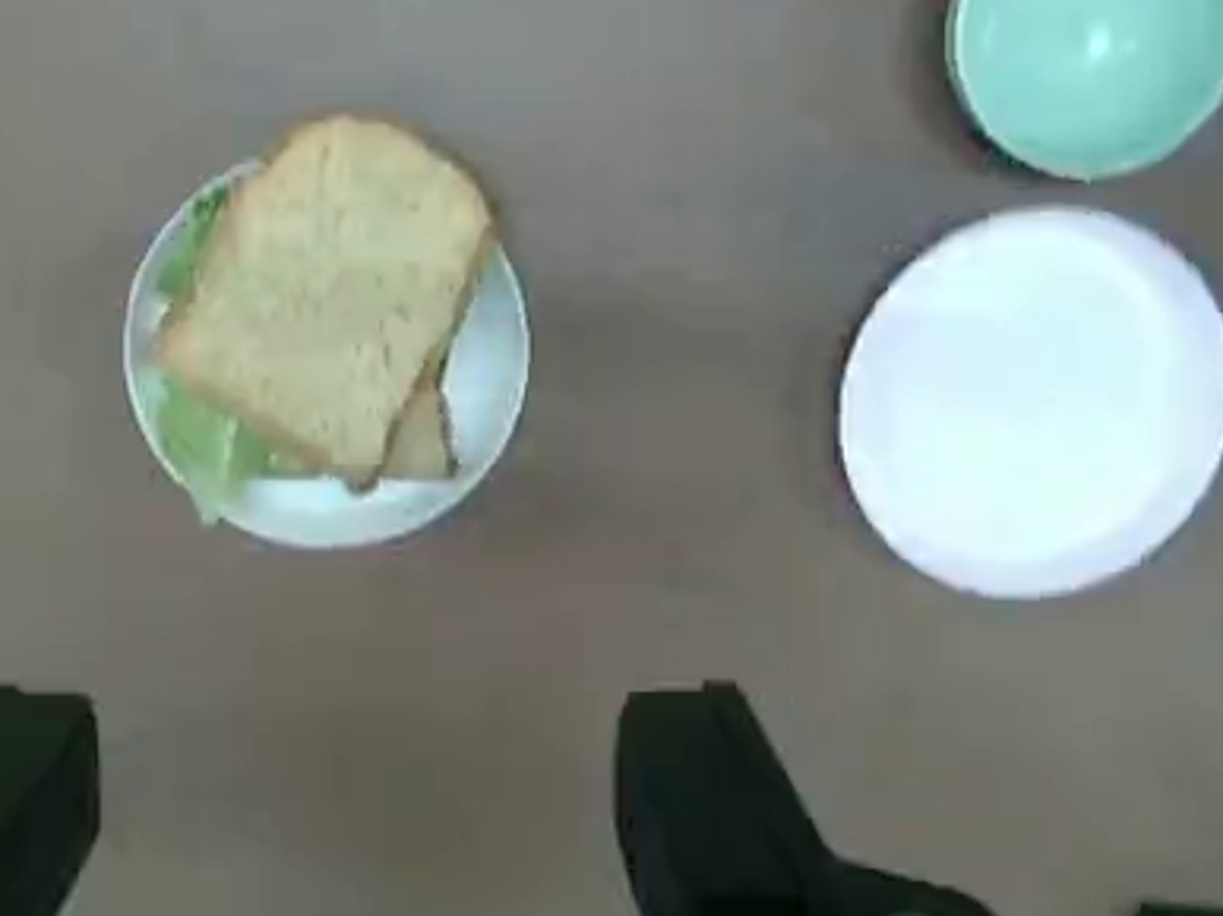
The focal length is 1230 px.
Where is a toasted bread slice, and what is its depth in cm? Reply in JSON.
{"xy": [323, 304], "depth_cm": 50.4}
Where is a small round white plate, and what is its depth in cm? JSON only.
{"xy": [1041, 374], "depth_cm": 57.2}
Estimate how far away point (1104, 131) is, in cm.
54.0
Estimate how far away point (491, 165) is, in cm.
56.6
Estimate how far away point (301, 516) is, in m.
0.577
